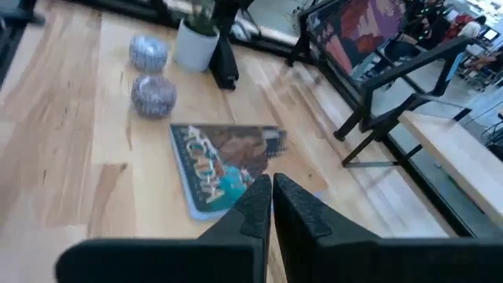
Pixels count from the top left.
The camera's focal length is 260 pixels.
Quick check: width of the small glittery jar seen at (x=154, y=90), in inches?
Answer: About 2.3 in
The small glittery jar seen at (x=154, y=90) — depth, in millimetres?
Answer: About 355 mm
